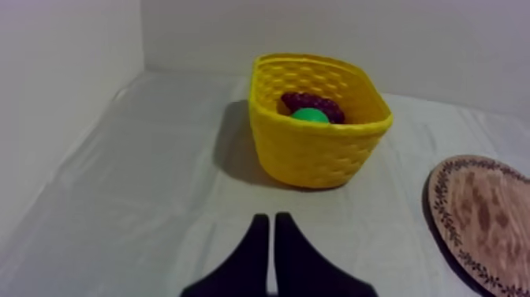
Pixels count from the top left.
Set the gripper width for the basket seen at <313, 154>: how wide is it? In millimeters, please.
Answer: 162 millimeters
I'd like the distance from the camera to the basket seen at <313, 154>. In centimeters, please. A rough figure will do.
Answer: 35 centimeters
